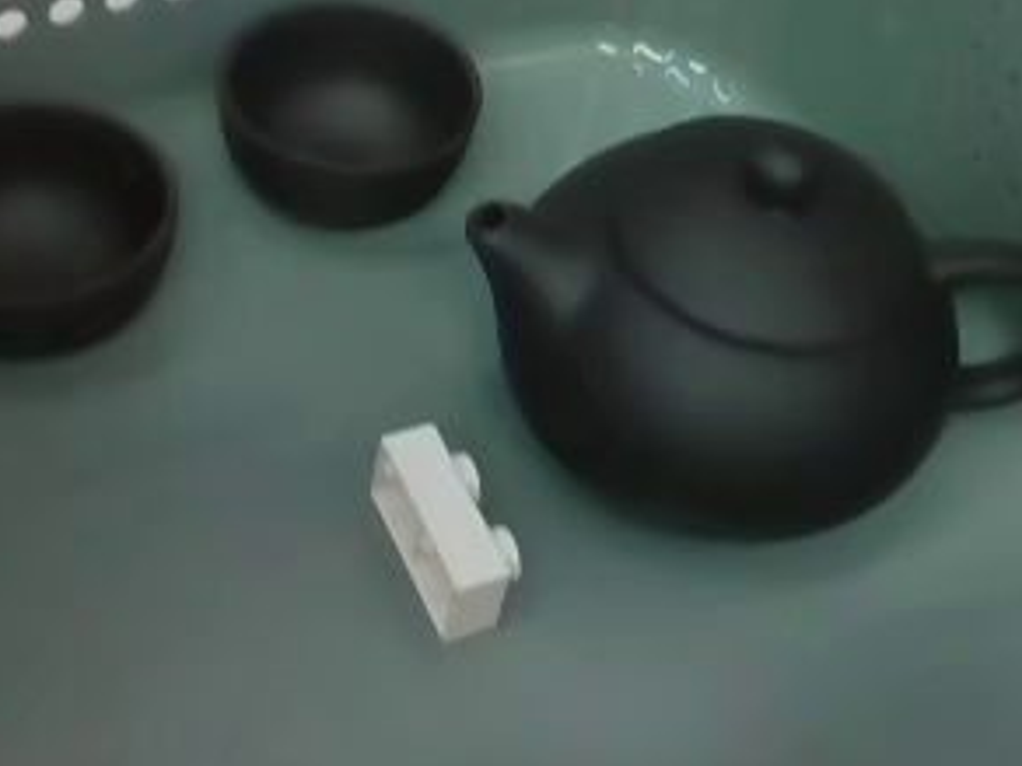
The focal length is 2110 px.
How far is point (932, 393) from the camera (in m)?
0.380
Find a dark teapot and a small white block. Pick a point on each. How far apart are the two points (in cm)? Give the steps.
Dark teapot: pixel (740, 372), depth ≈ 35.8 cm
Small white block: pixel (449, 536), depth ≈ 34.9 cm
Gap in the image plane ≈ 5.4 cm
Depth gap = 35.8 − 34.9 = 0.9 cm
Total distance = √(gap in the image plane² + depth gap²) = √(5.4² + 0.9²) = 5.5 cm
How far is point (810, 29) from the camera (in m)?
0.454
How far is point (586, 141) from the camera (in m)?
0.446
